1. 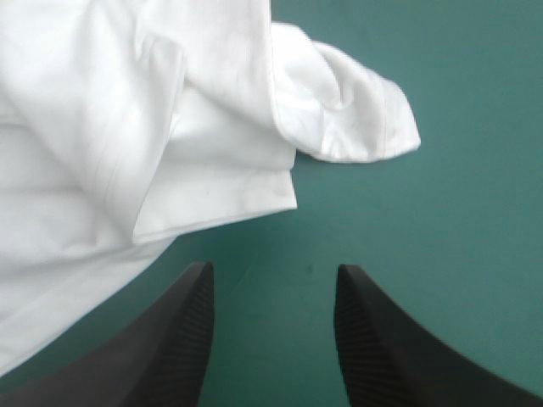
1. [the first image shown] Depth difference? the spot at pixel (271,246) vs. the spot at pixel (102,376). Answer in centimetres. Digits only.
16.4
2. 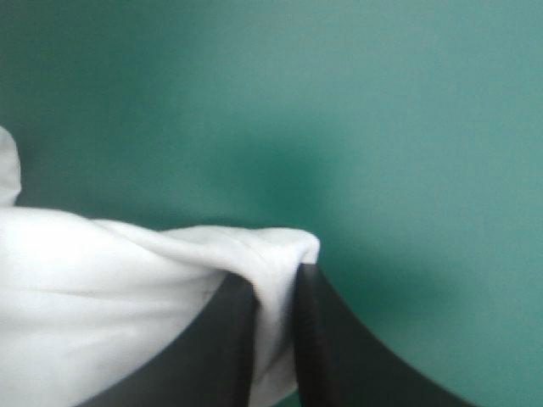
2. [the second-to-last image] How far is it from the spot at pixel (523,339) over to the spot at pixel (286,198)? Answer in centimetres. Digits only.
16.2
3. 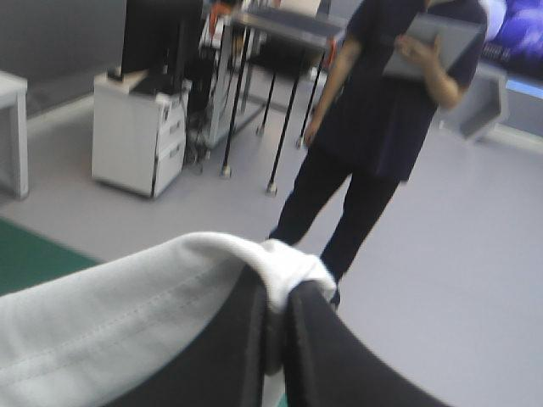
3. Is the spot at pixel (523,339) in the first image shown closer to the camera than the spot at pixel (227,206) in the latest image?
Yes
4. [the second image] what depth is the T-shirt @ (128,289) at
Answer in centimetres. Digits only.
11.5
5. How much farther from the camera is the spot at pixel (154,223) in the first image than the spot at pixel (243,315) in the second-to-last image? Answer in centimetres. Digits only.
12.9
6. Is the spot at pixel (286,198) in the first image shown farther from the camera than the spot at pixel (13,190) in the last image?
No
